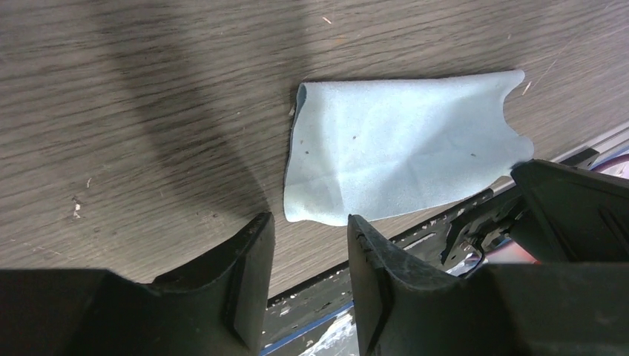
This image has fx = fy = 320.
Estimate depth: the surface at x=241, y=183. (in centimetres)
Roughly 13 centimetres from the viewpoint.

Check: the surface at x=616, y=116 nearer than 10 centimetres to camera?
No.

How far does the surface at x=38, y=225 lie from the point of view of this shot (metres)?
Estimated at 0.10 metres.

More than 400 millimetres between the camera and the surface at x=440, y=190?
No.

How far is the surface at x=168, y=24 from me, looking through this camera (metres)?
It's roughly 0.08 metres from the lens.

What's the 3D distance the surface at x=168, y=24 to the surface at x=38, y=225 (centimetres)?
7 centimetres or so.

